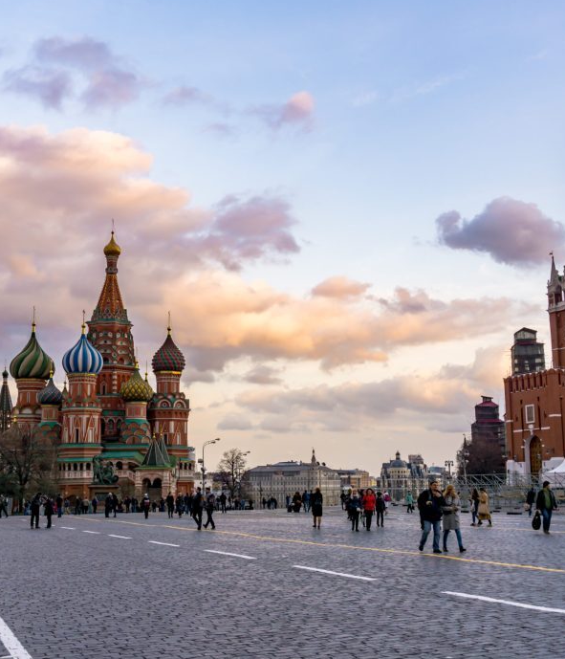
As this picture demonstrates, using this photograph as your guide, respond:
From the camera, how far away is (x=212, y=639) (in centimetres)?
917

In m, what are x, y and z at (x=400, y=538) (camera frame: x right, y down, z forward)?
(3.51, 6.23, 26.06)

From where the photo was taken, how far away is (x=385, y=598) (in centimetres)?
1193

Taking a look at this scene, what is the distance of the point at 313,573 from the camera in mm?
15442

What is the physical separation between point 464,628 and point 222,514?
52684mm

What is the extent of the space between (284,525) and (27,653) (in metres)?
29.1

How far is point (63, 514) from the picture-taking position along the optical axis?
72.9 metres

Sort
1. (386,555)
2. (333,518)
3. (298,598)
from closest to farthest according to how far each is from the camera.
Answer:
(298,598) < (386,555) < (333,518)

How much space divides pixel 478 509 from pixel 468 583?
20.8 metres

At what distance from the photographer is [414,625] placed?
381 inches

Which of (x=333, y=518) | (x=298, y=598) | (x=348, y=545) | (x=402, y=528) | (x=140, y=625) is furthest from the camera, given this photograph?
(x=333, y=518)

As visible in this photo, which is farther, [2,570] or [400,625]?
[2,570]

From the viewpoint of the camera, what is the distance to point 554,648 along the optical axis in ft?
26.8

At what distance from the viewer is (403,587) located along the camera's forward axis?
13.1 m

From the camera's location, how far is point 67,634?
9592 millimetres

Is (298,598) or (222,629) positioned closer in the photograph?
(222,629)

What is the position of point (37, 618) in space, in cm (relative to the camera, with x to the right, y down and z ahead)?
(-304, 359, 1084)

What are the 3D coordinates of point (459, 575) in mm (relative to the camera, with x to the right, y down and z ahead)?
(2962, 4117, 14605)

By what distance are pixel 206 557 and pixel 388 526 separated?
52.4 feet

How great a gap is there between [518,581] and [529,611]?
3.35 meters

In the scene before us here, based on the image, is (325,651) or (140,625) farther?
(140,625)

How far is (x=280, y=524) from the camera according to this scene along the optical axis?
3831cm

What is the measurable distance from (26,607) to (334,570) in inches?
238
